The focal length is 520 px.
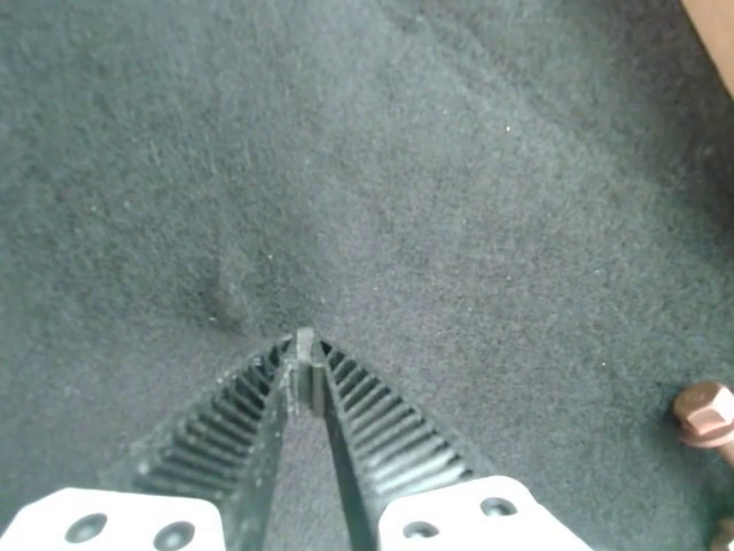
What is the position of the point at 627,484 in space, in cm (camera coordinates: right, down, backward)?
(7.7, 6.2, -14.8)

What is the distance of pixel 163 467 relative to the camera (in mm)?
84

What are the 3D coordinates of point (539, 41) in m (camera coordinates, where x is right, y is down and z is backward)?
(0.052, -0.063, -0.146)

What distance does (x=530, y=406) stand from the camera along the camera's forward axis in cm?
14.6

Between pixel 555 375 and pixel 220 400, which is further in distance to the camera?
pixel 555 375

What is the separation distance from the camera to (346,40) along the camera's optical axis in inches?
5.51

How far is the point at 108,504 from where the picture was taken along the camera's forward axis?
7.4 centimetres

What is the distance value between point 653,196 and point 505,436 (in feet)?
0.272

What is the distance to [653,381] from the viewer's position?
14.9 cm

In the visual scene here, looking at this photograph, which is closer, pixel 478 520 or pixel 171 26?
pixel 478 520

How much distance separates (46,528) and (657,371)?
0.492ft

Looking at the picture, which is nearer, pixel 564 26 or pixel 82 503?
pixel 82 503

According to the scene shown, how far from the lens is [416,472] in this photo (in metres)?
0.087

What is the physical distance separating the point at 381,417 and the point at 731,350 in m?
0.115

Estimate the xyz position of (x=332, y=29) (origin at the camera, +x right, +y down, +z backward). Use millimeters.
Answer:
(-6, -63, -138)

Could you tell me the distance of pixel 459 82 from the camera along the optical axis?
0.482 feet

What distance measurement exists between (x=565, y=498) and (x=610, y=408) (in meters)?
0.028

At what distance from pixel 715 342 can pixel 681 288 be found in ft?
0.057

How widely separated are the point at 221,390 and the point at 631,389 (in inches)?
4.52

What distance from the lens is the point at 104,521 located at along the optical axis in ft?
0.240

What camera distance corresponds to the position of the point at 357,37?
0.461ft
